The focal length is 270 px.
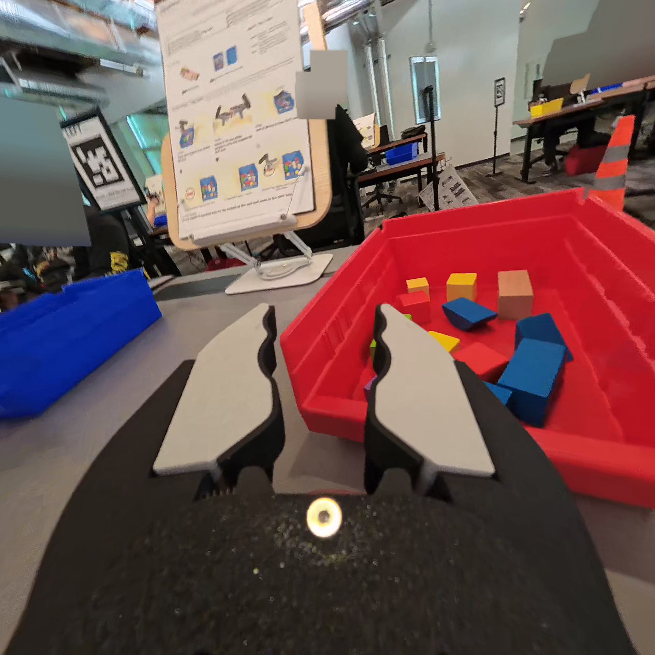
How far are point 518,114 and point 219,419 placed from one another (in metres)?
6.855

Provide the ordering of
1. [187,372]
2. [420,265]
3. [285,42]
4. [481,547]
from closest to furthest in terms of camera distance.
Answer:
1. [481,547]
2. [187,372]
3. [420,265]
4. [285,42]

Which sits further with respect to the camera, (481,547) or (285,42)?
(285,42)

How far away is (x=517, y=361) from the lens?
0.672 ft

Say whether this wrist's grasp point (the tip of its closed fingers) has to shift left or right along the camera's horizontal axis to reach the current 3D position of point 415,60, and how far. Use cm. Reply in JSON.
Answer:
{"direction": "right", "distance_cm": 48.4}

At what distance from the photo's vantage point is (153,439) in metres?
0.066

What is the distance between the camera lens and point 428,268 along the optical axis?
38.4cm

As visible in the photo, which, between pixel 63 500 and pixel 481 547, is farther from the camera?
pixel 63 500

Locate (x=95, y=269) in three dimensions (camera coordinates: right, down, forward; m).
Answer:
(-0.995, -0.249, 1.176)

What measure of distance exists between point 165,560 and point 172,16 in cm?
81.8

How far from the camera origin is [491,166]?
498.7 cm

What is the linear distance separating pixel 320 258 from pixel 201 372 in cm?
58.4

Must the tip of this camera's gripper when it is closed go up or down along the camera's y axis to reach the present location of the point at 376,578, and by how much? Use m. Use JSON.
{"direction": "down", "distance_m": 0.049}

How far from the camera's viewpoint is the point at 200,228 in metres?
0.517

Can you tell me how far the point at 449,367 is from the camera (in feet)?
0.291

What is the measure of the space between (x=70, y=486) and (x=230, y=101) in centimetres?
59.8

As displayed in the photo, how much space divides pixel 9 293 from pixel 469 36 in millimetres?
6916

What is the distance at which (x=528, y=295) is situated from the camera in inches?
10.77

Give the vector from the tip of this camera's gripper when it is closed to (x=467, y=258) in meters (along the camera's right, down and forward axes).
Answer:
(0.183, -0.080, 0.215)

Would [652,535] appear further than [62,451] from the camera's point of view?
No

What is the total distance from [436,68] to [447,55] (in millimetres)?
4712

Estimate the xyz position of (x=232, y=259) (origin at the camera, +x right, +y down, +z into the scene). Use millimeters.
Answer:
(-940, -668, 2710)

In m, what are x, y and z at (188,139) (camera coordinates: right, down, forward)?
(-0.264, -0.356, 0.521)

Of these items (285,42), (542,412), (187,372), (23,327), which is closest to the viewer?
(187,372)

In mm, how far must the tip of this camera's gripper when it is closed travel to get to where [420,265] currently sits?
287

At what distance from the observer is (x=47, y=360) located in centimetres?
37.8

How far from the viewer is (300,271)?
60.0 cm
